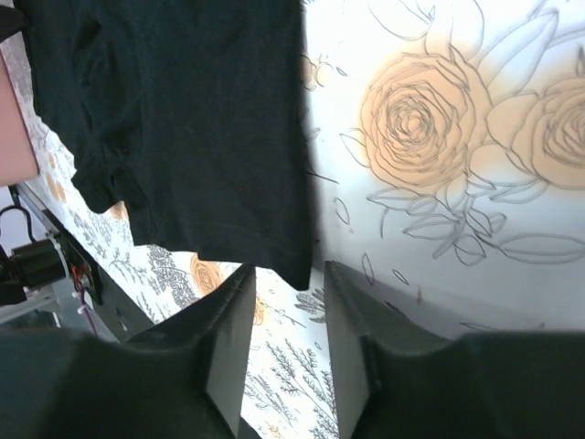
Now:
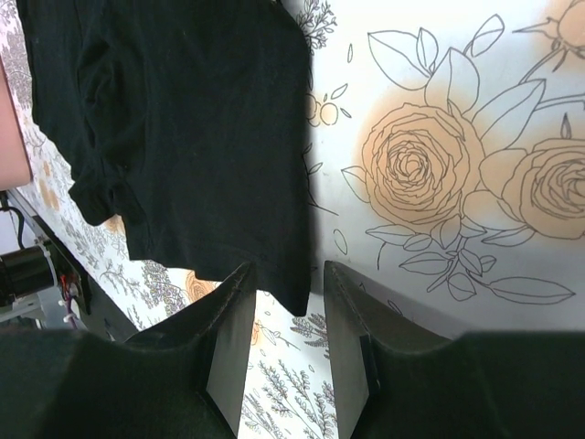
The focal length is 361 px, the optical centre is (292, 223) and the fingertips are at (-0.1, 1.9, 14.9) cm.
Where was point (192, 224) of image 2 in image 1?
[191, 204]
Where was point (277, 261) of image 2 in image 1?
[277, 236]
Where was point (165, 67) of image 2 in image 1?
[154, 40]
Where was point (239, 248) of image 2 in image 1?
[240, 225]
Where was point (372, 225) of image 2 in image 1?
[374, 191]
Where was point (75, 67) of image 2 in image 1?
[70, 51]
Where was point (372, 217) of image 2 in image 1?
[373, 182]
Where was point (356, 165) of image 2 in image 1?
[355, 127]
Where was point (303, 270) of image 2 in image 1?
[303, 244]
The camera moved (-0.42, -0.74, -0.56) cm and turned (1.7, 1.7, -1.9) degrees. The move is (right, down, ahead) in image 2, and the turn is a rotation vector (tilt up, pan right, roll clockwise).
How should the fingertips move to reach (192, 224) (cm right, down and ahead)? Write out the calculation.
In image 1: (191, 204)
Lens distortion: small
Without the rotation = (191, 204) rotated by (-1.7, -1.7, 1.9) degrees = (180, 211)
Shift in y = 211 - 224 = -13 px
Pixels from centre = 211 - 223 = -12 px
Depth = (focal length * move down - pixels from centre * move ahead) / shift = (361 * (-0.74) - (-12) * (-0.56)) / (-13) = (-267.14 - 6.72) / (-13) = -273.86 / (-13) = 21.1 cm
Right of the camera = (x - centre x) * depth / focal length = (192 - 292) * 21.1 / 361 = -5.8 cm
Down from the camera = (y - centre y) * depth / focal length = (224 - 223) * 21.1 / 361 = 0.1 cm
Offset = (right, down, depth) - fingertips = (-5.8, 0.1, 21.1) - (-0.1, 1.9, 14.9) = (-5.7, -1.8, 6.2) cm
Would closing now pinch that exact spot? no
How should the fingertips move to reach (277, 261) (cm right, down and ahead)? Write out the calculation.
In image 1: (277, 236)
Lens distortion: small
Without the rotation = (277, 236) rotated by (-1.7, -1.7, 1.9) degrees = (266, 246)
Shift in y = 246 - 261 = -15 px
Pixels from centre = 246 - 223 = 23 px
Depth = (focal length * move down - pixels from centre * move ahead) / shift = (361 * (-0.74) - 23 * (-0.56)) / (-15) = (-267.14 - (-12.88)) / (-15) = -254.26 / (-15) = 17.0 cm
Right of the camera = (x - centre x) * depth / focal length = (277 - 292) * 17.0 / 361 = -0.7 cm
Down from the camera = (y - centre y) * depth / focal length = (261 - 223) * 17.0 / 361 = 1.8 cm
Offset = (right, down, depth) - fingertips = (-0.7, 1.8, 17.0) - (-0.1, 1.9, 14.9) = (-0.6, -0.1, 2.1) cm
Would closing now pinch that exact spot? maybe
